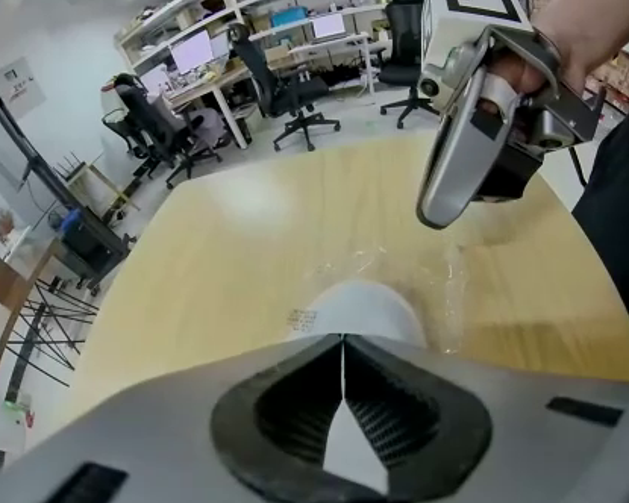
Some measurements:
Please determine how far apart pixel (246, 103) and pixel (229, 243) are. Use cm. approx 324.6 cm
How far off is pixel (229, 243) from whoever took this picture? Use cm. Close to 28.2 cm.
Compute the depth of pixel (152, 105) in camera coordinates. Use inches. 63.3 in.
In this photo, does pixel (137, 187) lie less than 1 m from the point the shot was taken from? no
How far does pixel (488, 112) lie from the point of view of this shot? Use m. Looks like 0.102 m.
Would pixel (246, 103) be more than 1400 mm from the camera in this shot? yes
